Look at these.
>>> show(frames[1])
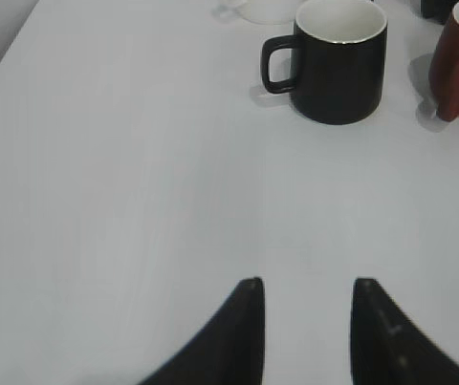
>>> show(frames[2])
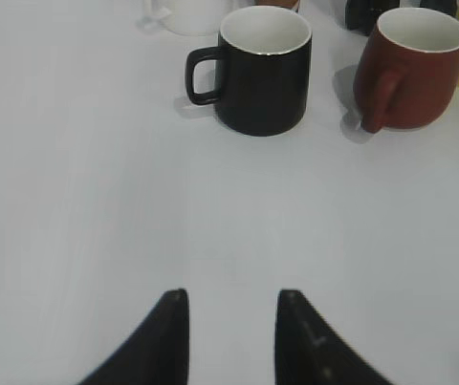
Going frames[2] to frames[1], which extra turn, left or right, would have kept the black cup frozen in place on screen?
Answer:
right
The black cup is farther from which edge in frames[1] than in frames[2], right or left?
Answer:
left
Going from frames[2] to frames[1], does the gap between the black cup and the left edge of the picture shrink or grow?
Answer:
grow
